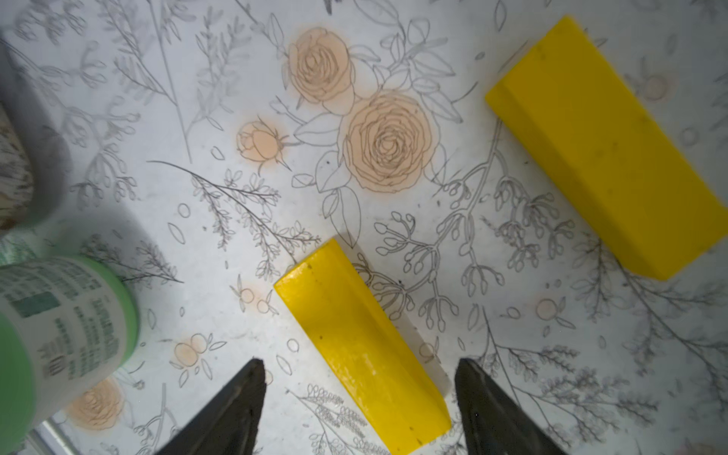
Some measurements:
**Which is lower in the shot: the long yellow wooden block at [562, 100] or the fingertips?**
the fingertips

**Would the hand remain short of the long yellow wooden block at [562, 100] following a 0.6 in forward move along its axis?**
yes

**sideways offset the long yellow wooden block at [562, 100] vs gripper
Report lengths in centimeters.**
7.0 cm right

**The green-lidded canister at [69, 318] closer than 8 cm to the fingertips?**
no

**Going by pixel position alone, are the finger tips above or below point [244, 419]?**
above

